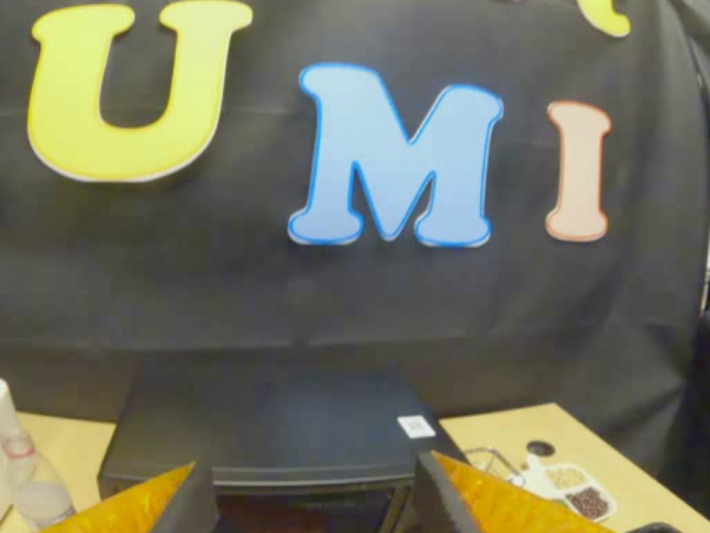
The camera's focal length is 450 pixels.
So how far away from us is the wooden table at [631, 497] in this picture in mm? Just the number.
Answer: 507
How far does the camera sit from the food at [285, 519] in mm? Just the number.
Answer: 391
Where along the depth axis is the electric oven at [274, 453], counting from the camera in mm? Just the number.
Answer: 375
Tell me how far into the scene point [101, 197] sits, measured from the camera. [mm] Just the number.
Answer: 548
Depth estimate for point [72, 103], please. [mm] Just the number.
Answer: 505
